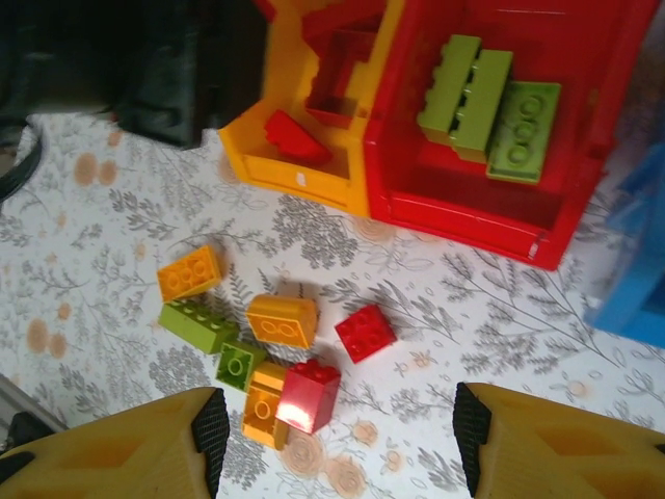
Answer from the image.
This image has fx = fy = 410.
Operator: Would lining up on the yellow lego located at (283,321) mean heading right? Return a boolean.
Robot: False
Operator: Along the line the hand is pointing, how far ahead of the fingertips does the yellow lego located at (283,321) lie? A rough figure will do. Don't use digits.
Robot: Eighteen centimetres
